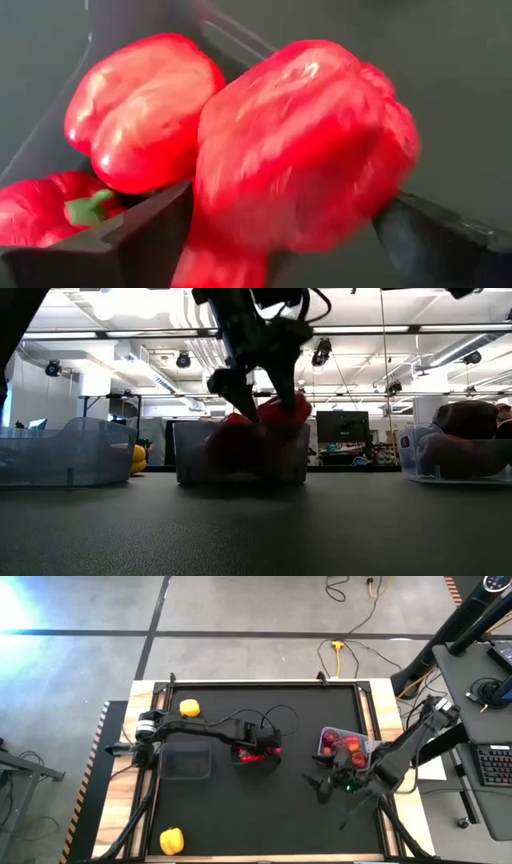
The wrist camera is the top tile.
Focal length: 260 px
State the lateral offset of the red pepper at pixel (300, 148) with respect to the gripper tips.
Answer: right: 0.2 cm
